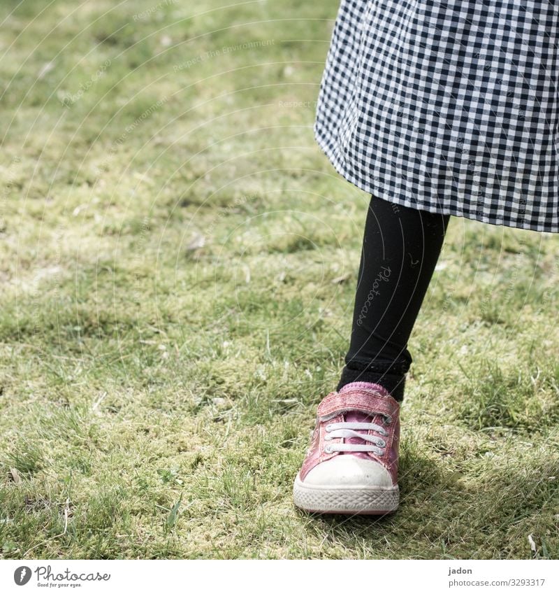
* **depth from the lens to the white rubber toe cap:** 31.7 inches
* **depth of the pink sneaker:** 32.3 inches
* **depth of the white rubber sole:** 31.4 inches
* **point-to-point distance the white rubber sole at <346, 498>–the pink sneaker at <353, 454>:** 1.5 inches
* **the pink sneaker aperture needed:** 2.5 inches
